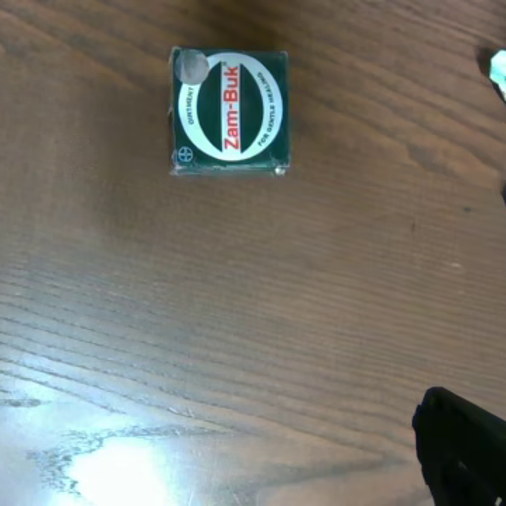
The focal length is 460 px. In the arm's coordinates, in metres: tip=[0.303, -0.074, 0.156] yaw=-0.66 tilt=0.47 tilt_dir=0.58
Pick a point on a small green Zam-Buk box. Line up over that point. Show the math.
Small green Zam-Buk box: pixel (231, 83)
Going straight down, the gripper lands at: (142, 310)
Offset right in the image ≈ 0.042 m
Offset up in the image ≈ 0.122 m
Image right, in the arm's axes = (cos(yaw), sin(yaw)) = (cos(-0.66), sin(-0.66)) = (0.790, -0.613)
Image up, in the arm's axes = (-sin(yaw), cos(yaw)) = (0.613, 0.790)
Move = offset right * image right + offset up * image up = 0.042 * (0.790, -0.613) + 0.122 * (0.613, 0.790) = (0.108, 0.071) m
Target = tip + move = (0.303, -0.074) + (0.108, 0.071) = (0.411, -0.003) m
Length of the move = sqrt(0.108^2 + 0.071^2) = 0.129 m
Lined up before moving (within 0.02 m)? 0.129 >= 0.02, so no
